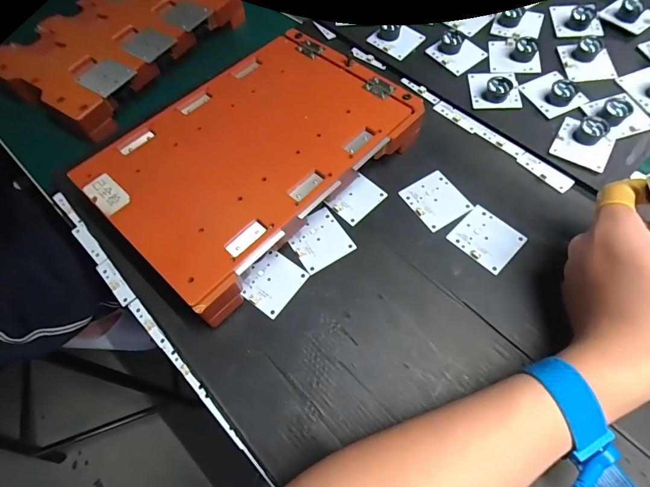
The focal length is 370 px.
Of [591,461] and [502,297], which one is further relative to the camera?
[502,297]

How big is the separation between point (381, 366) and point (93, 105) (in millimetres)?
344

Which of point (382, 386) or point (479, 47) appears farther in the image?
point (479, 47)

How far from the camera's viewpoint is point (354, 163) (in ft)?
0.932

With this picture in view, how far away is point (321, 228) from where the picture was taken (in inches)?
11.88

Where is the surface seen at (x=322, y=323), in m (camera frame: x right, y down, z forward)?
(-0.002, 0.059, 0.267)

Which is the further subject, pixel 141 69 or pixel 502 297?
pixel 141 69

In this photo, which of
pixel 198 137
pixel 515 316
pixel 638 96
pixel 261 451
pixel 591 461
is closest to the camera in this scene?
pixel 591 461

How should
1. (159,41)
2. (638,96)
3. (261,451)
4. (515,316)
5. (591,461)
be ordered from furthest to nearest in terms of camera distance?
(159,41) > (638,96) > (515,316) > (261,451) > (591,461)

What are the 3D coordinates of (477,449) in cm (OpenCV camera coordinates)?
(7.6, 10.3, 18.2)

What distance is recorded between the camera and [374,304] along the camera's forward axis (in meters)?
0.272

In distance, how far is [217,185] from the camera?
0.269 m

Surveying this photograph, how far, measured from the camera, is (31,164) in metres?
0.355

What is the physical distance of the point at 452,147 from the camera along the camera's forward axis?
13.19 inches

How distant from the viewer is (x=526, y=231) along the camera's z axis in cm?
29.3

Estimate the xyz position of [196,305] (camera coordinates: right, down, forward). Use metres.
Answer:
(-0.081, 0.040, 0.232)

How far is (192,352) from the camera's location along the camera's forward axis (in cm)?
26.1

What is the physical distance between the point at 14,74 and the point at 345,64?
323mm

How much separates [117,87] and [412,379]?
37.2cm

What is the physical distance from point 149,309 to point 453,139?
30.0 centimetres

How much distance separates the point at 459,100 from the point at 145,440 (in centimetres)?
97.8

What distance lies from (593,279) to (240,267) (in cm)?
21.7

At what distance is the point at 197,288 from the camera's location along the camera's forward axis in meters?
0.235
